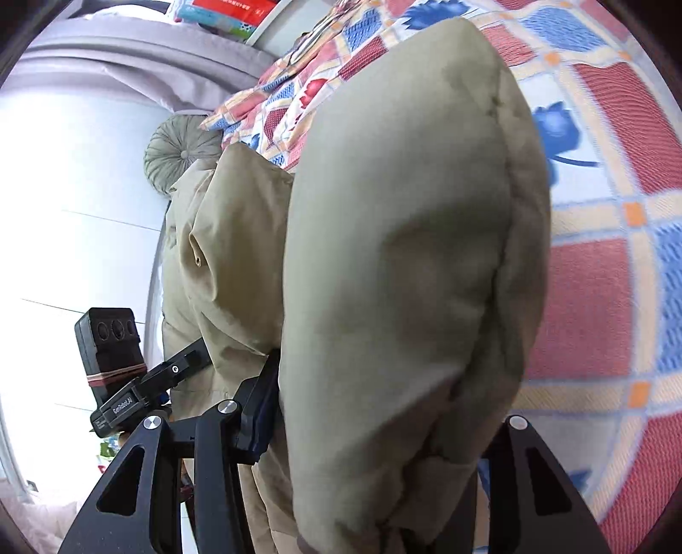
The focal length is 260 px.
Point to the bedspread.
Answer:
[597,298]

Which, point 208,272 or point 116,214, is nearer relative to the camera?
point 208,272

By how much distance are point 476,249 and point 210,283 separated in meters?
0.095

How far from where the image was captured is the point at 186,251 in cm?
10.7

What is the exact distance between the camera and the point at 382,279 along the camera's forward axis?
4.7cm

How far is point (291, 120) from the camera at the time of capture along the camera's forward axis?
17.52 inches

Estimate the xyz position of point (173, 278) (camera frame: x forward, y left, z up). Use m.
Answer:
(0.133, 0.094, 0.008)

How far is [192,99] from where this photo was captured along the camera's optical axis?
70.7 centimetres

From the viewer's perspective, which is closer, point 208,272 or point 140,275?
point 208,272

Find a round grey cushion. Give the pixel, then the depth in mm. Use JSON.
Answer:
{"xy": [183, 154], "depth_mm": 806}

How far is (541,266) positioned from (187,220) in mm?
136

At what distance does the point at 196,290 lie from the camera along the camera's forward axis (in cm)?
10.1

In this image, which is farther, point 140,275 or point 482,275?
point 140,275

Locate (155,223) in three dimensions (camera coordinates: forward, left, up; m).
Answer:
(0.851, 0.712, 0.274)

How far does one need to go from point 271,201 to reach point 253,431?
8.0cm

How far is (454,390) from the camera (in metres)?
0.049

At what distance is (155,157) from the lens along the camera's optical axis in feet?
2.429

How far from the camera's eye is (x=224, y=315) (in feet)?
0.317

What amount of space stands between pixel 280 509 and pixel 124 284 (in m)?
1.019
